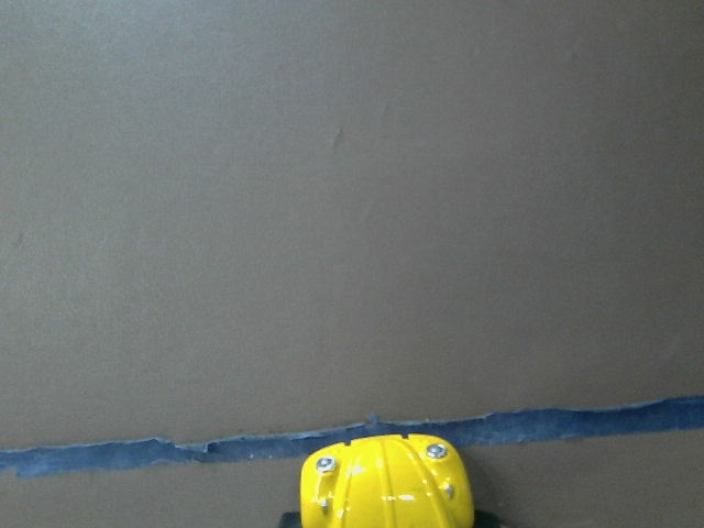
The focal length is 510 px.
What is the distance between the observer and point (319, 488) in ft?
0.451

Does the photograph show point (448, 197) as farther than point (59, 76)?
No

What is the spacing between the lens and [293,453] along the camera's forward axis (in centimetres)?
16.6

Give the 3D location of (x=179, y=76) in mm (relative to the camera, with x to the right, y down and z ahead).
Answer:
(-69, -76, 204)

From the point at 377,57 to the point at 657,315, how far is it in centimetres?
13.5

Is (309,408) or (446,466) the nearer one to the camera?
(446,466)

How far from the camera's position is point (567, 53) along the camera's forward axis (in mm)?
191

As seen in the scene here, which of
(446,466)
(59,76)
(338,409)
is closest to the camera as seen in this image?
(446,466)

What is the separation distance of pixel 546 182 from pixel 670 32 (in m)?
0.077

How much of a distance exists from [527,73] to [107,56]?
0.550 feet

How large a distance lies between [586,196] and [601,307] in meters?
0.039

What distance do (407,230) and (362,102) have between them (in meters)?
0.054

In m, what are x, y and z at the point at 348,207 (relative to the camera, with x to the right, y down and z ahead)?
(-0.002, -0.022, 0.185)

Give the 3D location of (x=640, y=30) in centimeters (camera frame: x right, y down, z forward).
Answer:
(10.8, -8.9, 19.1)

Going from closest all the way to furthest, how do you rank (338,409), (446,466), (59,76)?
(446,466) → (338,409) → (59,76)

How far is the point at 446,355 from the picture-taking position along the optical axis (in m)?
0.169

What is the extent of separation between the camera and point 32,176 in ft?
0.655

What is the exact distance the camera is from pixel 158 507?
0.544ft

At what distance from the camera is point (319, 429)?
167 millimetres

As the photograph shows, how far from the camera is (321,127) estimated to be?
7.61 inches

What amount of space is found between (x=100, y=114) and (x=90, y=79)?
0.057ft

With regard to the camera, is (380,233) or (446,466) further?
(380,233)

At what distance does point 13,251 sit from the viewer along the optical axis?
0.193 metres
